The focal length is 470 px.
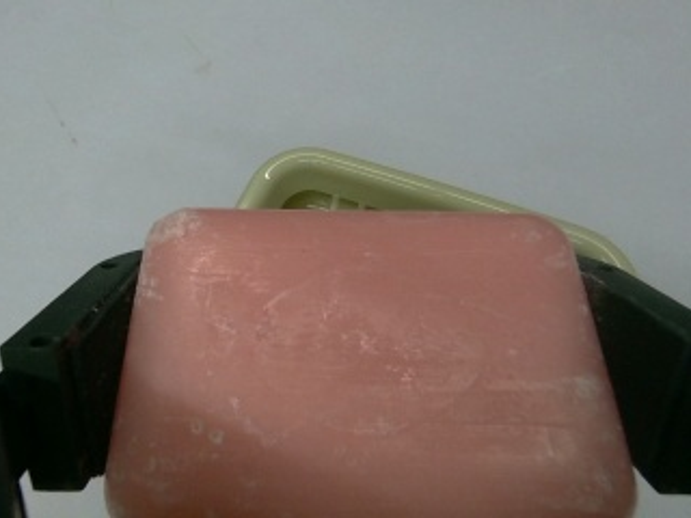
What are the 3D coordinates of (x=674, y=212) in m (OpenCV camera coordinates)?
(0.119, -0.017, 0.179)

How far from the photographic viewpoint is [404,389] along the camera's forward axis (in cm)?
6.5

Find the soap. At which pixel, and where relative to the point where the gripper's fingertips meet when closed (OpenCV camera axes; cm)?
(372,365), offset (0.3, 0.9, -4.6)

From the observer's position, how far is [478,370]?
6.7 cm

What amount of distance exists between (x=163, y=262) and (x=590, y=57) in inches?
8.41

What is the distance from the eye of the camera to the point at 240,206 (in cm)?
15.4

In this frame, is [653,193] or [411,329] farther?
[653,193]

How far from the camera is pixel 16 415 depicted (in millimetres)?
60

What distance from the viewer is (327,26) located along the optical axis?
9.07 inches

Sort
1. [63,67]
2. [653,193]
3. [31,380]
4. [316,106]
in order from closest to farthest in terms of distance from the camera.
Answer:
[31,380]
[653,193]
[316,106]
[63,67]

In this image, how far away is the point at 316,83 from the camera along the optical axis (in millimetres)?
216

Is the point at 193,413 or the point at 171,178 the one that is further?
the point at 171,178

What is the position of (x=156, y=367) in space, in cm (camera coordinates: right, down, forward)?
(-2.7, 1.6, 6.5)

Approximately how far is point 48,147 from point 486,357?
8.82 inches

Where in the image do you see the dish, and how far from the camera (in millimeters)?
(340, 184), 161 millimeters

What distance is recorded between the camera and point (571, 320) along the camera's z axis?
73 mm

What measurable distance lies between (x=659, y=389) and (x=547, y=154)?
140mm

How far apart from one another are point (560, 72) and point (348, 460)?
20.5cm

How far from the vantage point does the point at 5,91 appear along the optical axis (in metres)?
0.228
